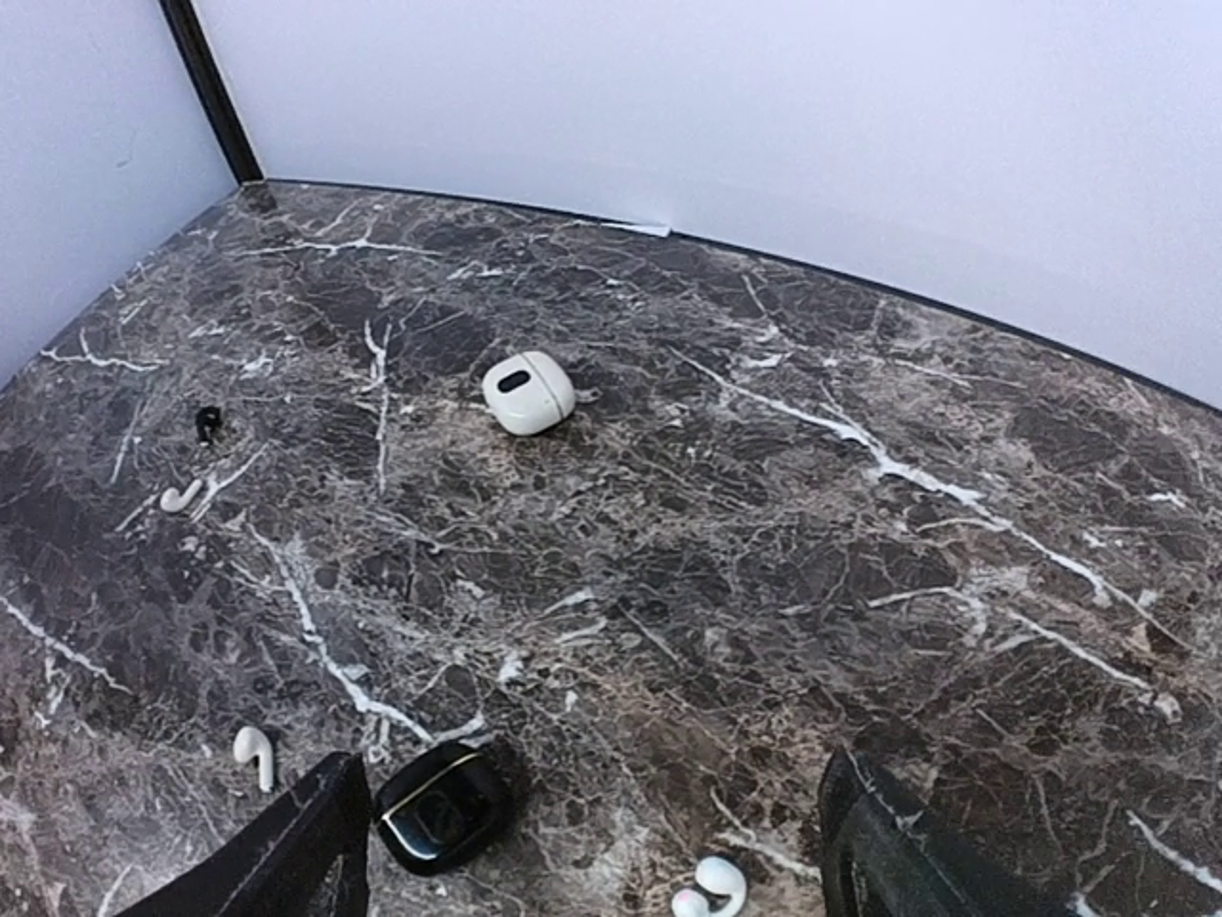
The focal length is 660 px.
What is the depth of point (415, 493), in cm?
34.3
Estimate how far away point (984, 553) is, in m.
0.27
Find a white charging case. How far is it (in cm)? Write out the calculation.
Location: (527, 390)
Edge pixels: (493, 410), (565, 374)
Size in pixels = √((565 - 493)² + (410 - 374)²) = 80 px
True size ≈ 4.3 cm
Distance from the camera = focal length · true size / size in pixels = 660 · 4.3 / 80 = 35.5 cm
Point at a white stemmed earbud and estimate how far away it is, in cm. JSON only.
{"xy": [252, 746], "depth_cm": 24.9}
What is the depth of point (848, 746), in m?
0.23
